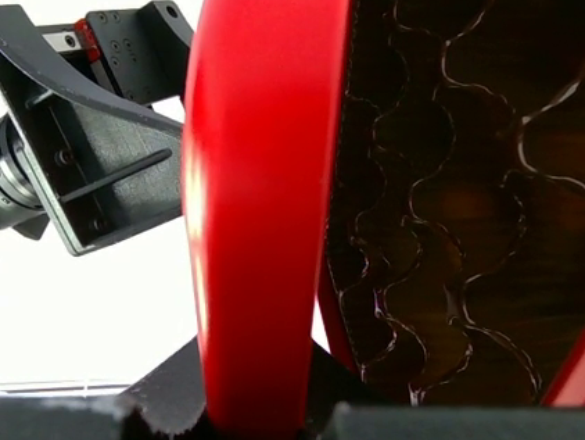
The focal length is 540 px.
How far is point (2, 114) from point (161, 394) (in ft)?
0.83

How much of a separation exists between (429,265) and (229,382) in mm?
131

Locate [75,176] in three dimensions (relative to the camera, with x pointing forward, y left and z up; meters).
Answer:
(0.213, 0.087, 0.017)

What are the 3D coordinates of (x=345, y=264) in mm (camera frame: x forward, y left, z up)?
(268, -26, -22)

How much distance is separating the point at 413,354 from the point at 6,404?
0.20 meters

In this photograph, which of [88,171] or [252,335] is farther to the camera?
[88,171]

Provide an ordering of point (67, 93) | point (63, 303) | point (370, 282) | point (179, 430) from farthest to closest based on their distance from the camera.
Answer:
point (63, 303) > point (370, 282) > point (67, 93) > point (179, 430)

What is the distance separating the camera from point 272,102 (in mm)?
56

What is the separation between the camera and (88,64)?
260mm

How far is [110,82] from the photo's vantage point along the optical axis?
26.3cm

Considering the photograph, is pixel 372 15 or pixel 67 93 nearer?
pixel 67 93

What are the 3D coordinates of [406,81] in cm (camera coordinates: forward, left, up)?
(19.4, -4.0, 4.8)

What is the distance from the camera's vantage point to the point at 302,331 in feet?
0.21

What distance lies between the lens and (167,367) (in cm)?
9.3

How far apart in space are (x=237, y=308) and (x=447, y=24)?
0.14m

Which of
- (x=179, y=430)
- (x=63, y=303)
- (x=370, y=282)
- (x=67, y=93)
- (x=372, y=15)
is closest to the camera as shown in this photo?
(x=179, y=430)

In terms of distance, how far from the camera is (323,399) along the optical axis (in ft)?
0.26

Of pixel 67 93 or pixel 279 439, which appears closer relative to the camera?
pixel 279 439

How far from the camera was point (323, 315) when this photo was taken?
25.5 centimetres

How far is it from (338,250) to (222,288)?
21.7 centimetres

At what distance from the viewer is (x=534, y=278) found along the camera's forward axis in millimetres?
134

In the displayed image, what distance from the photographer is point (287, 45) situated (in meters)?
0.06
